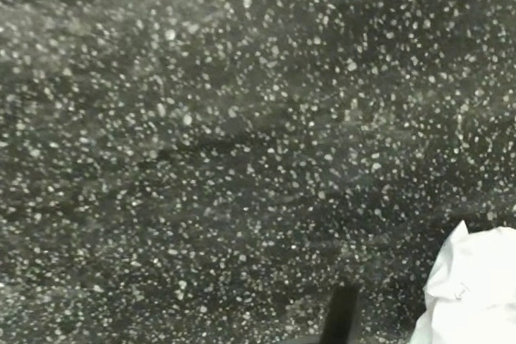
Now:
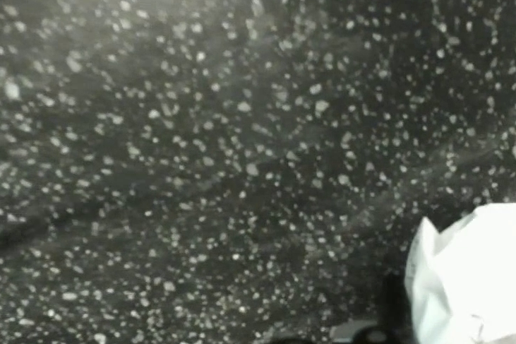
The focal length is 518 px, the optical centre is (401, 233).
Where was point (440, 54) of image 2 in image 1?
[456, 150]
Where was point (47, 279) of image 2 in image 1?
[162, 238]
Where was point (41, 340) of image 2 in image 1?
[140, 278]
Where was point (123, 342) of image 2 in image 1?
[197, 290]
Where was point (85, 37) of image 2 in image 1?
[244, 100]
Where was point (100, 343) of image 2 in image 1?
[181, 287]
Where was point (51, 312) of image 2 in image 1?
[155, 260]
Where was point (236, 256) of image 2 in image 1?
[293, 246]
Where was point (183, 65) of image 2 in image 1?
[298, 126]
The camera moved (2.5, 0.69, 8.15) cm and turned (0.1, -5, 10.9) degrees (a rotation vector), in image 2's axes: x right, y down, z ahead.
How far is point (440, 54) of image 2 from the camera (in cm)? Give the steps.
Match in image 1: (456, 150)
Lens distortion: small
Without the rotation = (456, 150) rotated by (-0.1, 5, -10.9) degrees = (485, 137)
Parallax in y = 137 - 54 = 83 px
Pixels from centre = 137 - 233 = -96 px
Depth = (focal length · move down - pixels from centre · move ahead) / parallax = (518 · 0.69 - (-96) · 8.15) / 83 = (357.42 - (-782.4)) / 83 = 1139.82 / 83 = 13.7 cm
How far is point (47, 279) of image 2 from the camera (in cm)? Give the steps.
Match in image 1: (162, 238)
Lens distortion: small
Without the rotation = (162, 238) rotated by (-0.1, 5, -10.9) degrees = (220, 278)
Parallax in x = 220 - 47 = 173 px
Pixels from centre = 220 - 401 = -181 px
Depth = (focal length · move right - pixels from centre · move ahead) / parallax = (518 · 2.5 - (-181) · 8.15) / 173 = (1295 - (-1475.15)) / 173 = 2770.15 / 173 = 16.0 cm
